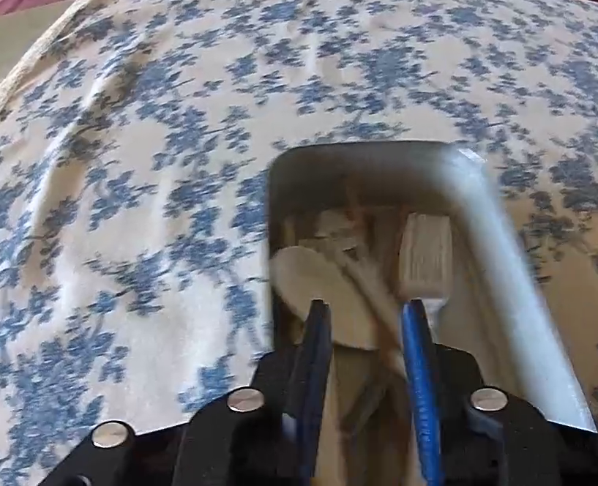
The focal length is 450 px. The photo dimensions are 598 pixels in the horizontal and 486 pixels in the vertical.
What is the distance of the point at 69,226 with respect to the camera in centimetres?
28.5

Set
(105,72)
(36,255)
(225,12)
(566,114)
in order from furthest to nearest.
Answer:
(225,12)
(105,72)
(566,114)
(36,255)

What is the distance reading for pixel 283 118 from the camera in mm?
349

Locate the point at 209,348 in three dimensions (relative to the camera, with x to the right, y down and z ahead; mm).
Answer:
(-48, 56, 231)

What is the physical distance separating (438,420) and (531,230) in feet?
0.777

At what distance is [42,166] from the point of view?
32.6 centimetres

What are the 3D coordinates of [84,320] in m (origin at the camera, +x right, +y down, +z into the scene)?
(-0.126, 0.047, 0.239)

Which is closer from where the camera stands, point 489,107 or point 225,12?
point 489,107

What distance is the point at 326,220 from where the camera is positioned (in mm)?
245

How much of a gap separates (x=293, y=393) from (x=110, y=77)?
408 mm

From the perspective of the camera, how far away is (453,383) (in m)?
0.087

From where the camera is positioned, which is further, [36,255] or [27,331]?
[36,255]

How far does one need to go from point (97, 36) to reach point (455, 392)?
545 millimetres

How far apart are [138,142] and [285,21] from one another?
0.242 meters

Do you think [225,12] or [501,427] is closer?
[501,427]

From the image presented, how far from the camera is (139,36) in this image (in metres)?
0.458

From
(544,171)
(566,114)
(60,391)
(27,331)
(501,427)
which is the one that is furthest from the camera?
(566,114)

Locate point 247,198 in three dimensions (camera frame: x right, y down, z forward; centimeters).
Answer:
(-3.5, -2.9, 29.6)

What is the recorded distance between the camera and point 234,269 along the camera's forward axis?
0.262 metres

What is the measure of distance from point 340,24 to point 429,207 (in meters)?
0.289

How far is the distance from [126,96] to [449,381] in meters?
0.385

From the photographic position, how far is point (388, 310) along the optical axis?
0.220 metres

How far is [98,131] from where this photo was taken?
0.348 metres
